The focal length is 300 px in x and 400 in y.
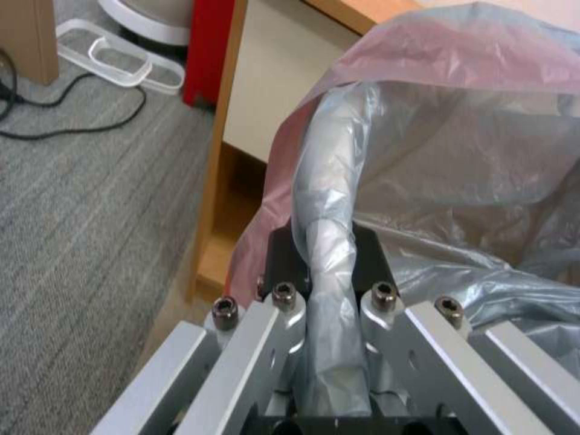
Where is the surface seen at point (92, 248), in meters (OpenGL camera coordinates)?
(-0.354, -0.042, -0.522)

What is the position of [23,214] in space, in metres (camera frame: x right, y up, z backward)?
(-0.464, 0.003, -0.509)

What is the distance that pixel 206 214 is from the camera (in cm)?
43.2

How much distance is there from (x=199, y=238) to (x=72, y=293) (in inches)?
8.65

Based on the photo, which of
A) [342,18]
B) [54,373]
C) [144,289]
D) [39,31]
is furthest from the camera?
[39,31]

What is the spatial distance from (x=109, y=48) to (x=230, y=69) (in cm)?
76.1

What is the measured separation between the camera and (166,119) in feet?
2.610

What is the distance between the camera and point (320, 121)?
10.3cm

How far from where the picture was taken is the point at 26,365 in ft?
1.303

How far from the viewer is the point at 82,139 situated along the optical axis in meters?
0.651

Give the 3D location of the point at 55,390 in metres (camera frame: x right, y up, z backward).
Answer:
(-0.317, -0.176, -0.394)

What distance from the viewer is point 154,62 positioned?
35.79 inches

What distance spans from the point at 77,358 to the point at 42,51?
1.841 ft

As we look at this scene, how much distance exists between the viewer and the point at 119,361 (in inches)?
17.38

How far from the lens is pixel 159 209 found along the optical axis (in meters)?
0.626

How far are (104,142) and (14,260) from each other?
0.274 metres

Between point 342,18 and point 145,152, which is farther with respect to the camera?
point 145,152

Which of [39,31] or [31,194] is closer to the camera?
[31,194]

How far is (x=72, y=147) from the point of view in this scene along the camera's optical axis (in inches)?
24.75

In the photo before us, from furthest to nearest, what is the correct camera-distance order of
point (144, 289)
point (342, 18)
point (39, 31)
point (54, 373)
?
1. point (39, 31)
2. point (144, 289)
3. point (54, 373)
4. point (342, 18)

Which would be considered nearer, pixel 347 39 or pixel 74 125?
pixel 347 39

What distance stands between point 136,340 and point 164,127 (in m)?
0.458

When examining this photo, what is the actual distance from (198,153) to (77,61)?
37.8 cm
